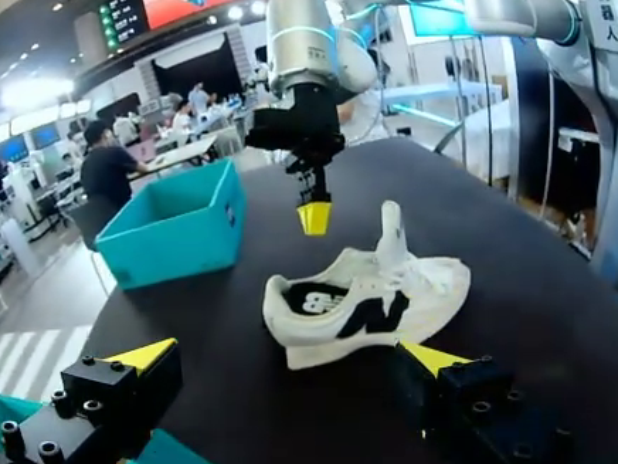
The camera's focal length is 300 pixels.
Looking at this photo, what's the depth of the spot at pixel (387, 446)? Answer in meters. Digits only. 0.25
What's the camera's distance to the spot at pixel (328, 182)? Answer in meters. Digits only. 0.88
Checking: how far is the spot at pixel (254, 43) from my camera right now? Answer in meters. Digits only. 5.64
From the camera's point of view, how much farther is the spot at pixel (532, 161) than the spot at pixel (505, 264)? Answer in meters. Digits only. 1.33
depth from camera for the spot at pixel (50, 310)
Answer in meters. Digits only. 1.95
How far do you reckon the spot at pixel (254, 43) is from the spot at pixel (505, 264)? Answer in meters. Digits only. 6.88
